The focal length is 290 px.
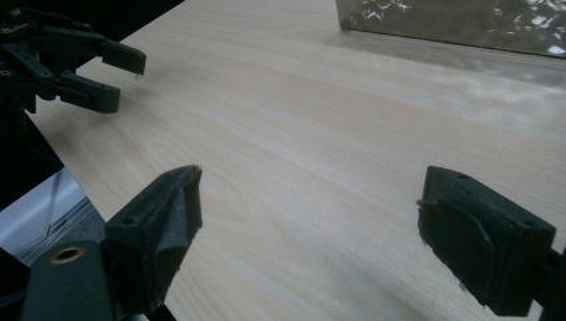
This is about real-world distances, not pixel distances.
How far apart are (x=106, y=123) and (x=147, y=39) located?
0.632 feet

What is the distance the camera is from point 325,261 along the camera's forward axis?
147 millimetres

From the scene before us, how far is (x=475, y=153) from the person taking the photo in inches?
6.38

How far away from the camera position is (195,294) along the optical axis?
0.154 meters

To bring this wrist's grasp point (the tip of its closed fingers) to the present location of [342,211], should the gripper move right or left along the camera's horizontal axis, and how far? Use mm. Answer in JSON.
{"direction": "right", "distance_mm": 24}

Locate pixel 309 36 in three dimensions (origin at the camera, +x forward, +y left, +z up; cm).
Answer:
(30.0, -2.7, 12.8)

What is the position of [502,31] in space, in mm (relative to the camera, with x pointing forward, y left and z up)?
(194, -148, 87)

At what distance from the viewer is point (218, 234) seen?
175mm

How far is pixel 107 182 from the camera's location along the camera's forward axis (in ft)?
0.774

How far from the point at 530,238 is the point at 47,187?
1421 mm

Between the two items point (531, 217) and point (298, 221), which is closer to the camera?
point (531, 217)

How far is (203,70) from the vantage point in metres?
0.317

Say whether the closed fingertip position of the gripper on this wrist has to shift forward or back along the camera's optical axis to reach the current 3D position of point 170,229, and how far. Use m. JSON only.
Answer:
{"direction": "back", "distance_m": 0.037}

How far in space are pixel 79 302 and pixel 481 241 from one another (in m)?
0.085

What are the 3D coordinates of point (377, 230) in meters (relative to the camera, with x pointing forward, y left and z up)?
(0.149, -0.049, -0.036)

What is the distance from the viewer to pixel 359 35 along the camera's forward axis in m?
0.274

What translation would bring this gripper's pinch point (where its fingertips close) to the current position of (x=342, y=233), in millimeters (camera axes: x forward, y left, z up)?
(42, -23, -32)

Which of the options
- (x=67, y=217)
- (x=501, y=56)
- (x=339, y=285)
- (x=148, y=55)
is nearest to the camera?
(x=339, y=285)

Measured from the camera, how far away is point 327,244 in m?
0.152

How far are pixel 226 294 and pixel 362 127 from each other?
133 mm

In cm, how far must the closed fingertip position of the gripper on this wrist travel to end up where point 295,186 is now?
7.0

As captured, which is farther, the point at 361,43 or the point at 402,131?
the point at 361,43

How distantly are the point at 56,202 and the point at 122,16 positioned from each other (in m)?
0.735

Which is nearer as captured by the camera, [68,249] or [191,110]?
[68,249]

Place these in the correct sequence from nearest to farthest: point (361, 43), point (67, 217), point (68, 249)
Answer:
point (68, 249) → point (361, 43) → point (67, 217)

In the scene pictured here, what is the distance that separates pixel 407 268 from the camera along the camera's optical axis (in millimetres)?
134

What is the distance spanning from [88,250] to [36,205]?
136.6 cm
